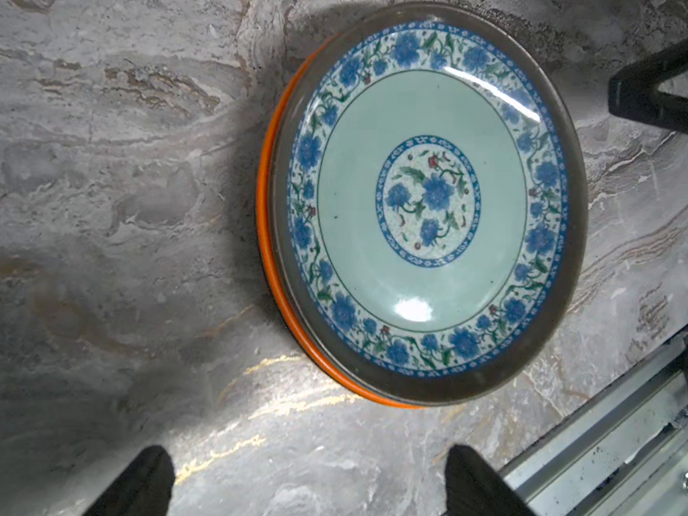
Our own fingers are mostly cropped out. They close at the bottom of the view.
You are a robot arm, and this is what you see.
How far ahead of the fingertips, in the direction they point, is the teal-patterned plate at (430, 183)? 0.108 m
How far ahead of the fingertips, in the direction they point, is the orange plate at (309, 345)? 0.054 m
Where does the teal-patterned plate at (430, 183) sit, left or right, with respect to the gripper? right
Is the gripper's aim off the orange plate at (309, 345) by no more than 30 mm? yep
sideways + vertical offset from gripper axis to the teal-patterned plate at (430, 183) right 0.055 m, up 0.027 m
